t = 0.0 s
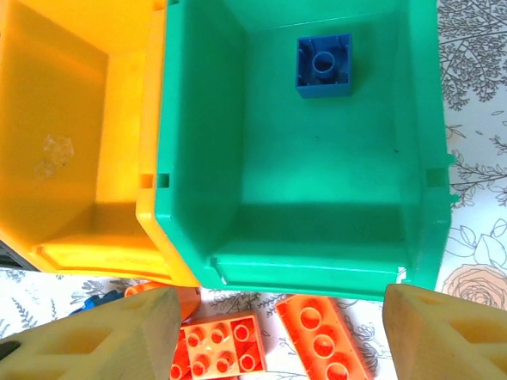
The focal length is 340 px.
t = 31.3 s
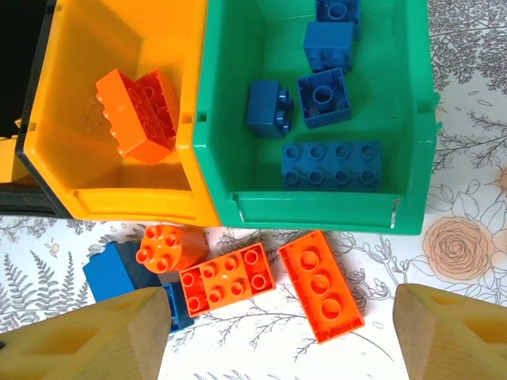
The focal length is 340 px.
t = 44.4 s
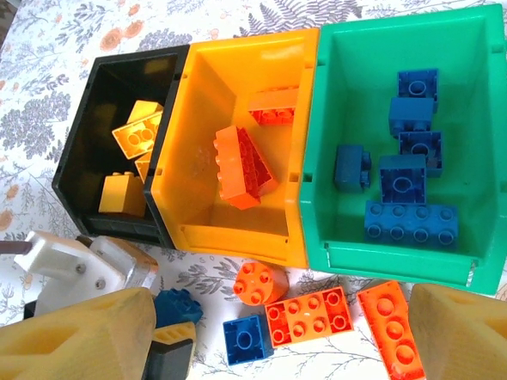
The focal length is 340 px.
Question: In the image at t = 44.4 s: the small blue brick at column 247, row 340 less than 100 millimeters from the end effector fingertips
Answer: no

